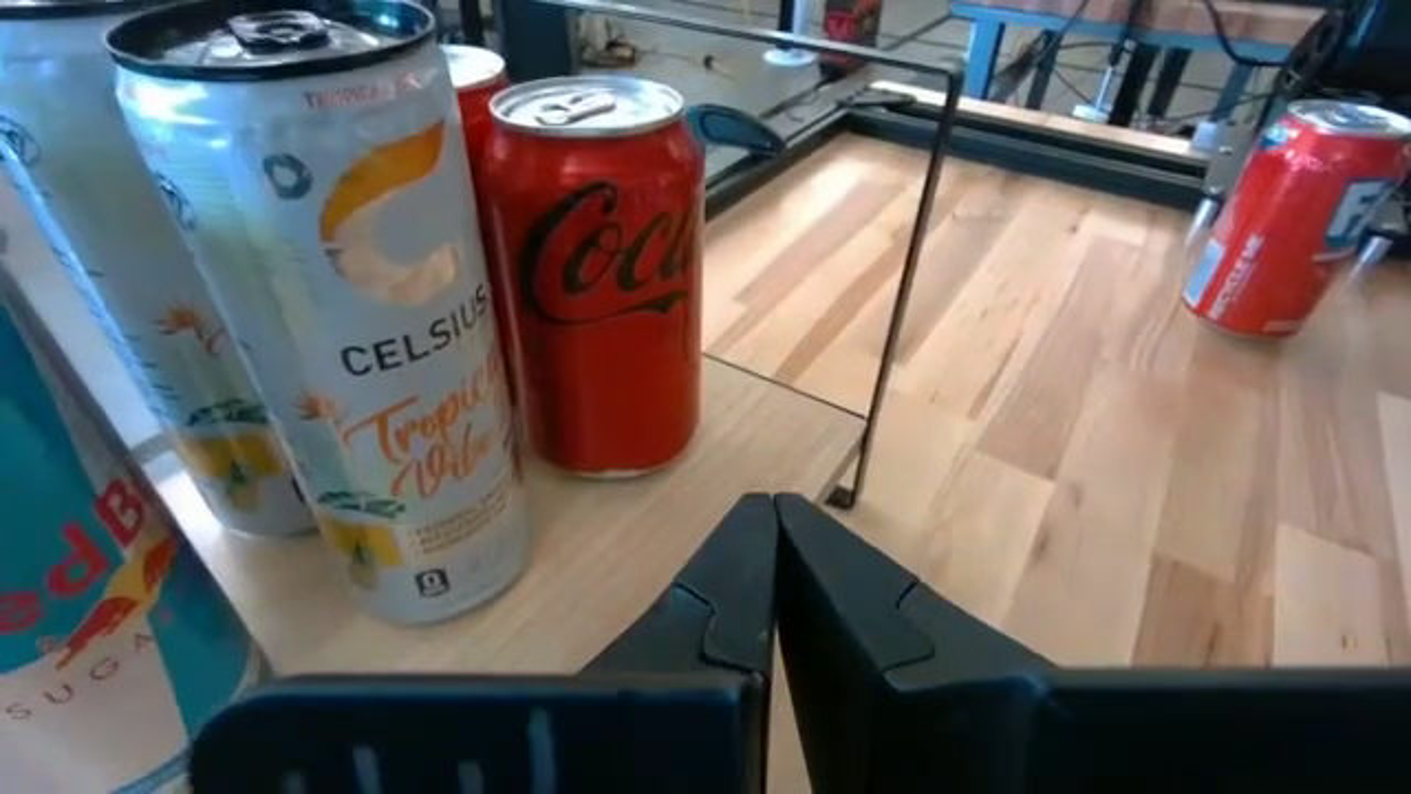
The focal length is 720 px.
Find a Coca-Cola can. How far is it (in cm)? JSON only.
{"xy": [596, 162], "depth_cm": 18.5}
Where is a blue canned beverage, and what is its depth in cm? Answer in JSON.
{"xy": [128, 651], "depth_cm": 14.2}
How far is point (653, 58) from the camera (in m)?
3.977
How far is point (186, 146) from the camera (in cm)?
11.8
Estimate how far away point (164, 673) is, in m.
0.151
